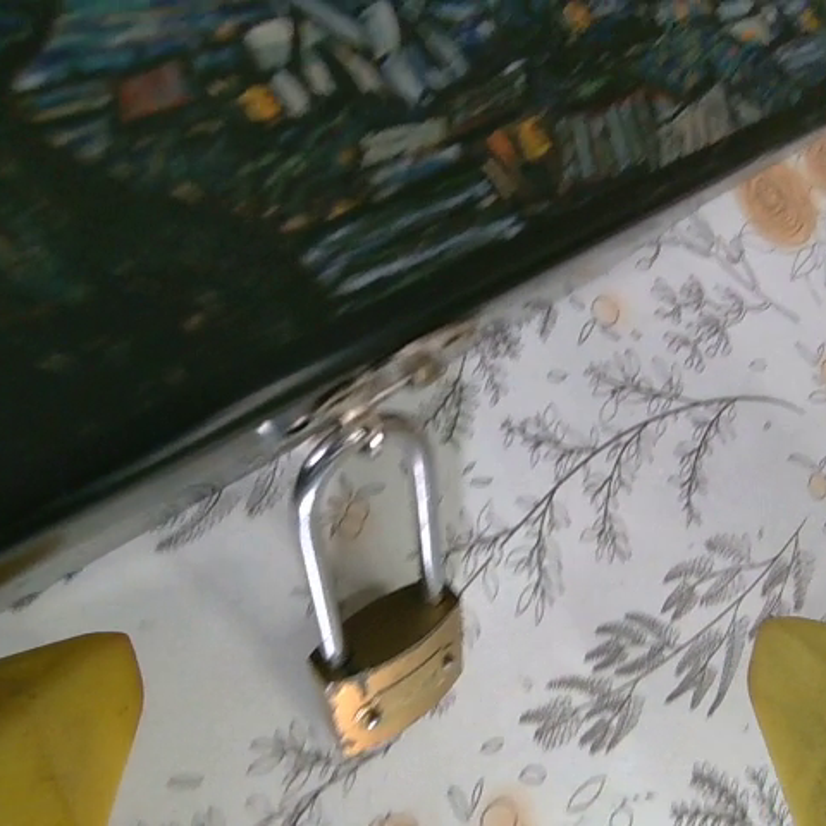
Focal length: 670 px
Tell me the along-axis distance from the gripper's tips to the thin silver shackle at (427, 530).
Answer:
5.2 cm
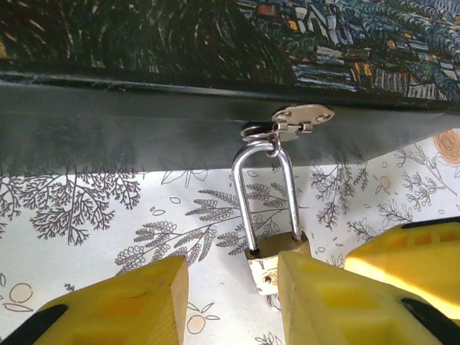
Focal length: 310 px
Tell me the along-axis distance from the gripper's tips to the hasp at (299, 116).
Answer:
2.7 cm
